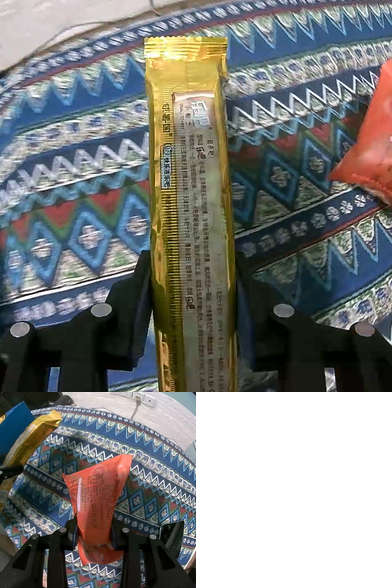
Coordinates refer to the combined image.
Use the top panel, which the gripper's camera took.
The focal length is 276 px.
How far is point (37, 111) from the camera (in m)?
0.224
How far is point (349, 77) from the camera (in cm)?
24.2
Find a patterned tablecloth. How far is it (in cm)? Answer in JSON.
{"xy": [304, 100], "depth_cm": 23.0}
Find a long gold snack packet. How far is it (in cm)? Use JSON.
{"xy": [189, 199], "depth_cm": 11.0}
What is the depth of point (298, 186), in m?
0.205
